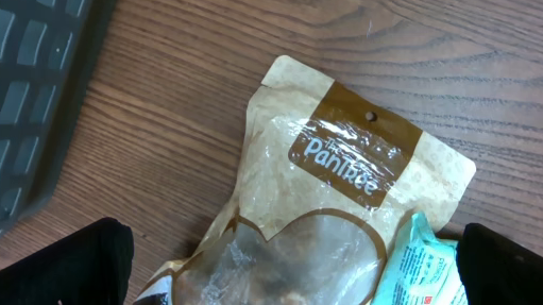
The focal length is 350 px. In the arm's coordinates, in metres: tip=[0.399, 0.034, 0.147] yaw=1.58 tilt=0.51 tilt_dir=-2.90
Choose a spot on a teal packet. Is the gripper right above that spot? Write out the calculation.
Teal packet: at (421, 282)
Going straight down, the gripper lands at: (315, 177)
Offset right in the picture ≈ 0.064 m
Offset up in the picture ≈ -0.060 m
Picture right, in the arm's axes = (cos(yaw), sin(yaw)) = (cos(1.58), sin(1.58)) = (-0.009, 1.000)
Picture up, in the arm's axes = (-sin(yaw), cos(yaw)) = (-1.000, -0.009)
Move = offset right · picture right + offset up · picture up = 0.064 · (-0.009, 1.000) + (-0.060) · (-1.000, -0.009) = (0.059, 0.065) m
Target = tip + move = (0.399, 0.034) + (0.059, 0.065) = (0.458, 0.099) m
Length of the move = √(0.059² + 0.065²) = 0.088 m
Lined up (within 0.02 m)? 0.088 ≥ 0.02, so no
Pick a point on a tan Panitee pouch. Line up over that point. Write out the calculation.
Tan Panitee pouch: at (345, 169)
Going straight down, the gripper lands at: (315, 177)
Offset right in the picture ≈ 0.019 m
Offset up in the picture ≈ 0.006 m
Picture right, in the arm's axes = (cos(yaw), sin(yaw)) = (cos(1.58), sin(1.58)) = (-0.009, 1.000)
Picture up, in the arm's axes = (-sin(yaw), cos(yaw)) = (-1.000, -0.009)
Move = offset right · picture right + offset up · picture up = 0.019 · (-0.009, 1.000) + 0.006 · (-1.000, -0.009) = (-0.006, 0.019) m
Target = tip + move = (0.399, 0.034) + (-0.006, 0.019) = (0.393, 0.053) m
Length of the move = √((-0.006)² + 0.019²) = 0.01992 m
Already lined up (within 0.02 m)? 0.01992 < 0.02, so yes
